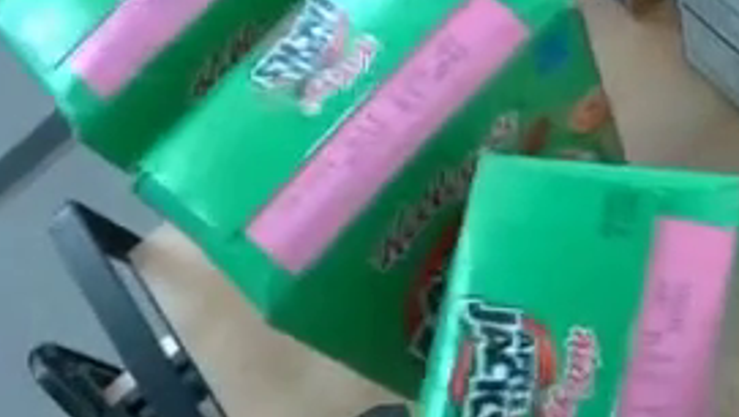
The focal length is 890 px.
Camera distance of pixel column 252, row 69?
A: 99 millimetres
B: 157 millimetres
B

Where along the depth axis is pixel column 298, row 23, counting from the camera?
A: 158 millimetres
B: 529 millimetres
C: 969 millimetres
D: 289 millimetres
A

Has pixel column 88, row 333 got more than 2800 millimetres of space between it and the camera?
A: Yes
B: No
B

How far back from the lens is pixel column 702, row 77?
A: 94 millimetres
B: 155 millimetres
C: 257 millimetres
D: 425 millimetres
C

